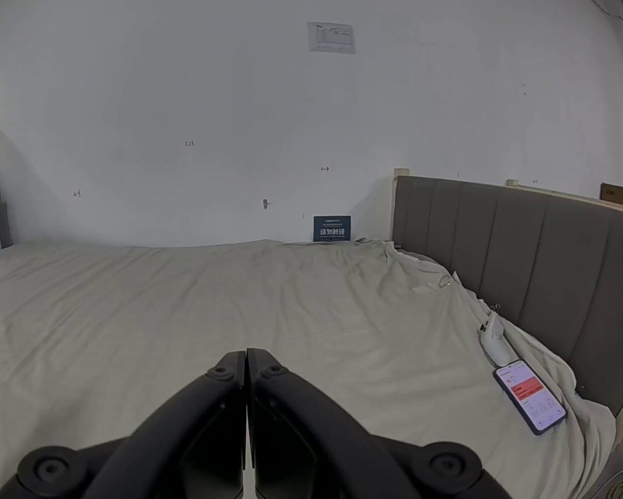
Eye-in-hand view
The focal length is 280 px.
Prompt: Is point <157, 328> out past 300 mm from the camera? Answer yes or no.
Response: Yes

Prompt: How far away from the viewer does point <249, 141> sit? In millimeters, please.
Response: 1134 mm

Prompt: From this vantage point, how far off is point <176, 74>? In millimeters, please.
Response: 983 mm

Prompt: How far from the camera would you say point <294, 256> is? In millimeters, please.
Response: 1024 mm

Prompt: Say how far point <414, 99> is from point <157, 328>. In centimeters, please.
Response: 140.2 cm

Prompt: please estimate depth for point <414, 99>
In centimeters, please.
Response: 119.8 cm

